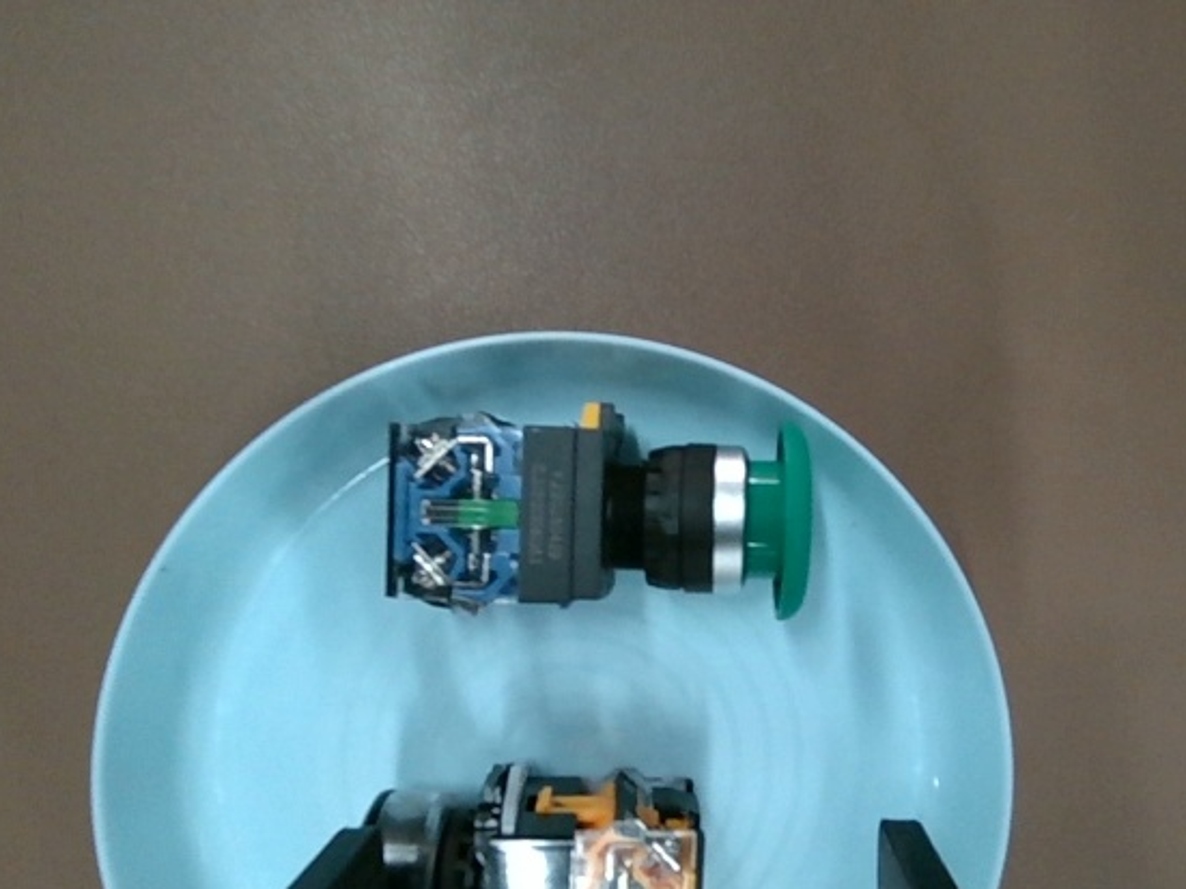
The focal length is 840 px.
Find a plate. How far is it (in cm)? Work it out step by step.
Position in the image: (278, 694)
Edge pixels: (122, 620), (1009, 731)
Apparent span = sqrt((1009 - 122)**2 + (731 - 620)**2) = 894 px
Physical span ~ 17.6 cm
Depth = focal length * physical span / apparent span = 840 * 17.6 / 894 = 16.5 cm
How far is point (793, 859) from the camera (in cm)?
18.8
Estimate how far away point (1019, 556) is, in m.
0.187
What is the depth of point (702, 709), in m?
0.185
